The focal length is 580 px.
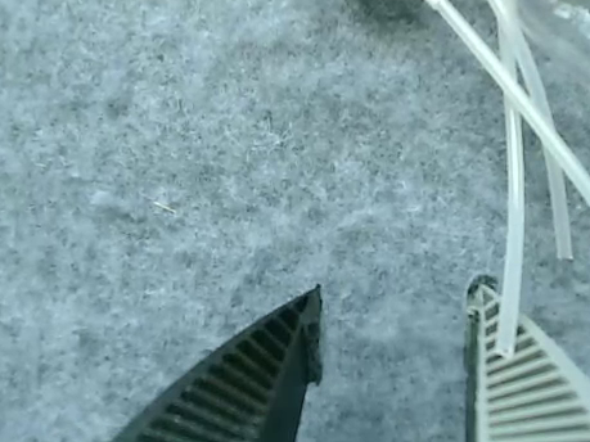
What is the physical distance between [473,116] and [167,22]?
0.082m

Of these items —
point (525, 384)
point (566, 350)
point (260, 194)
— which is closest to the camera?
point (525, 384)

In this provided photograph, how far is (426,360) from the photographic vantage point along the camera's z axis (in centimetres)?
13.2

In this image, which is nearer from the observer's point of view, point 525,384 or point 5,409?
point 525,384

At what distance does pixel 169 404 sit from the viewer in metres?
0.098

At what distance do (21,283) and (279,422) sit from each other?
0.304 feet

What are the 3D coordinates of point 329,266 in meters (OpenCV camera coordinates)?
(0.008, 0.011, 0.139)

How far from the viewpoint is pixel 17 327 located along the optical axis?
161 mm

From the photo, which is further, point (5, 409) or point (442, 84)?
point (5, 409)

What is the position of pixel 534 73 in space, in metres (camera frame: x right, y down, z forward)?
(0.054, -0.033, 0.129)

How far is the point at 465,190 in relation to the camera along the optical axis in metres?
0.131

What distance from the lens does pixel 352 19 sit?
0.462 ft

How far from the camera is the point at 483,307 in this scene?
11.9 centimetres

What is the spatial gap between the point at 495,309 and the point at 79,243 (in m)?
0.106

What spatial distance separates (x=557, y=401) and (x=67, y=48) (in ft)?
0.479

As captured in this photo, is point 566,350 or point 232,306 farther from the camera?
point 232,306

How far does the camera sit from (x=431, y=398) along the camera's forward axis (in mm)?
131

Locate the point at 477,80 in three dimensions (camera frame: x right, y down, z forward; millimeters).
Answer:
(42, -33, 132)

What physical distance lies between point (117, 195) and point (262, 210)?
0.130ft

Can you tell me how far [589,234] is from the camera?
0.407ft

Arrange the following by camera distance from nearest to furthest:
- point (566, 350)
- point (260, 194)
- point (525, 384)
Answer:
point (525, 384) → point (566, 350) → point (260, 194)

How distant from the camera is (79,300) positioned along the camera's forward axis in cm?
15.6

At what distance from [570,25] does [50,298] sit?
14.5 centimetres
